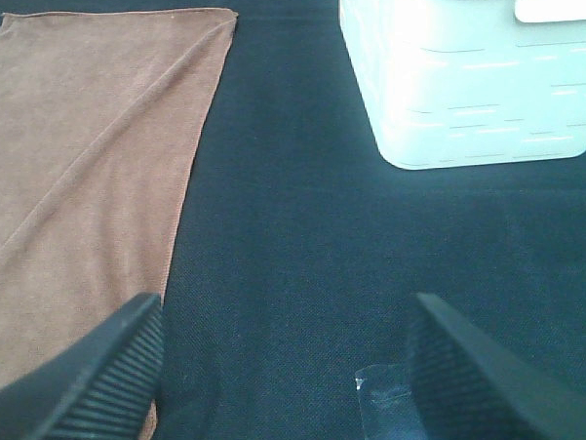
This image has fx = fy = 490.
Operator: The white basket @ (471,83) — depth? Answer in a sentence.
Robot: The estimated depth of the white basket @ (471,83) from the camera is 14.7in.
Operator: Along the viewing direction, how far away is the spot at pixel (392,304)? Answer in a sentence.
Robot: The distance from the camera to the spot at pixel (392,304) is 15.3in.
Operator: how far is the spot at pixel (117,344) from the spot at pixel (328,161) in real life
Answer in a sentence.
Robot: The spot at pixel (328,161) and the spot at pixel (117,344) are 16.1in apart.
